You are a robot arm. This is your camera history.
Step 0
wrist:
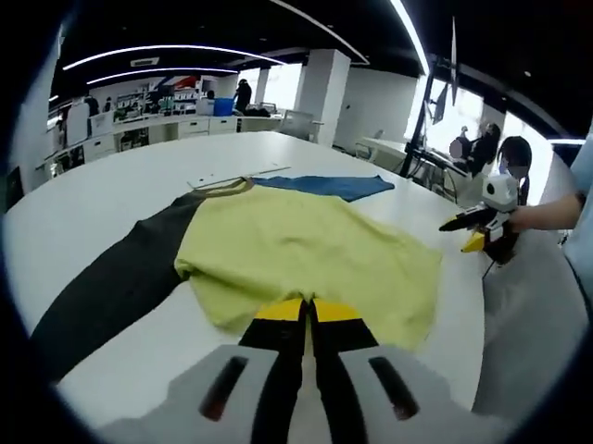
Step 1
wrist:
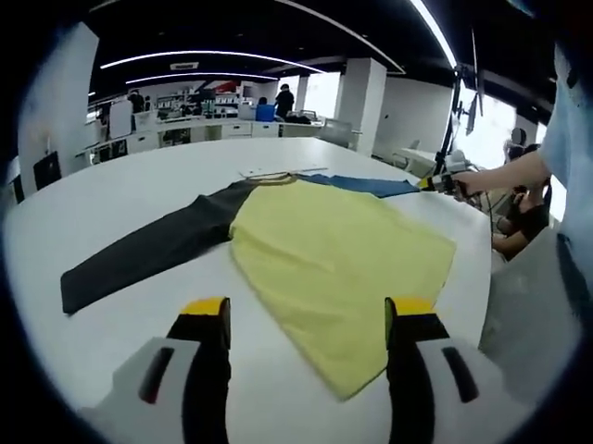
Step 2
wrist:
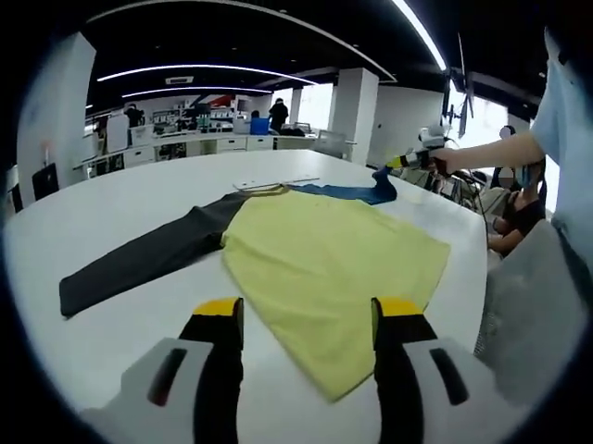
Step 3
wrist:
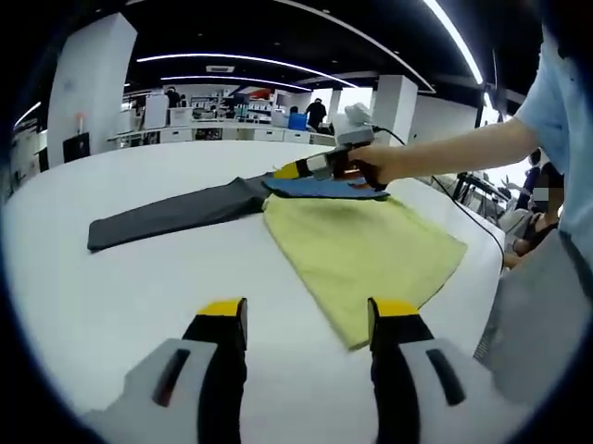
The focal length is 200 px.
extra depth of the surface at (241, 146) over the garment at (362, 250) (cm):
55.1
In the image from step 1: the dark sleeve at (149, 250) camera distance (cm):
21.0
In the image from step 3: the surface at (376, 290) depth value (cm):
19.5
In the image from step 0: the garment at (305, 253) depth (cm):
25.2
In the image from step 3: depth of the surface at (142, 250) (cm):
18.4
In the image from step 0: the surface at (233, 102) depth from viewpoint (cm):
212.6
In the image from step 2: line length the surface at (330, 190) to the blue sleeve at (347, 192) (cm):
5.1
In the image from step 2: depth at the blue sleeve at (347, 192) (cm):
54.4
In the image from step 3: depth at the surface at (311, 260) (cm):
23.0
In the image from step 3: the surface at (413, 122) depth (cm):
411.3
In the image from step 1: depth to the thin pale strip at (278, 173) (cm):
52.6
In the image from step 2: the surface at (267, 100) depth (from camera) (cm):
618.9
